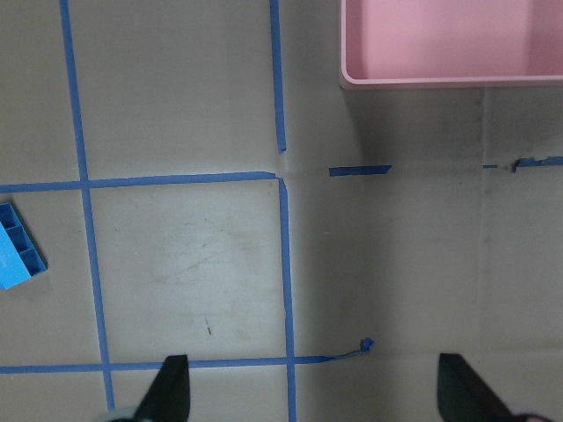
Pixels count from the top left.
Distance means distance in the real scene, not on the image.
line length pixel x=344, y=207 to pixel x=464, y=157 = 152 mm
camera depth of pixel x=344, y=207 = 494 mm
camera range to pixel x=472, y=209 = 492 mm
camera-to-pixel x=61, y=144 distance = 486 mm
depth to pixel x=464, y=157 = 482 mm
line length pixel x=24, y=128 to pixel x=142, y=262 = 211 mm
